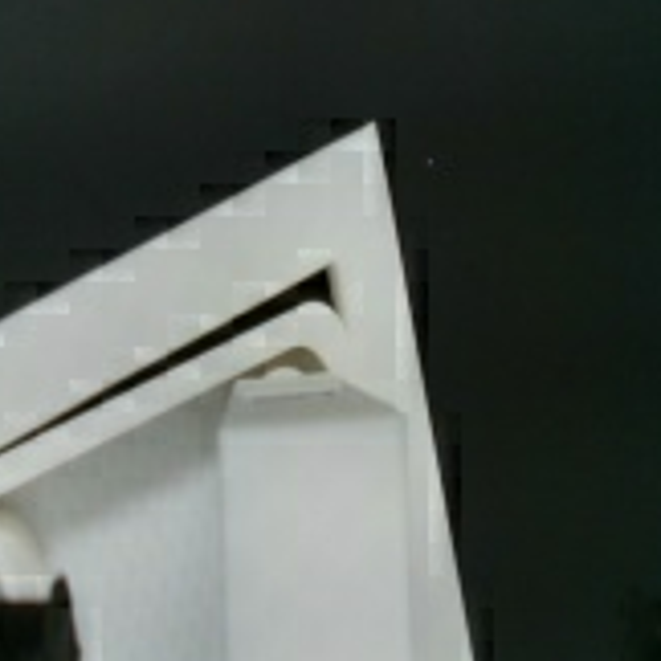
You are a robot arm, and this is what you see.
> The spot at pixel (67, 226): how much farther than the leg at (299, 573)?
roughly 119 mm
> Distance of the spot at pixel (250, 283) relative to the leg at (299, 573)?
roughly 106 mm
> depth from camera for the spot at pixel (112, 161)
roughly 222 mm
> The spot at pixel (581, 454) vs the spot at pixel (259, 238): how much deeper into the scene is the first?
roughly 40 mm
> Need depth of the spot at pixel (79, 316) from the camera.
roughly 195 mm
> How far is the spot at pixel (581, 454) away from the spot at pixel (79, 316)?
roughly 177 mm
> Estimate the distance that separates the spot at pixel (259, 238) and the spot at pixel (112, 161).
roughly 60 mm
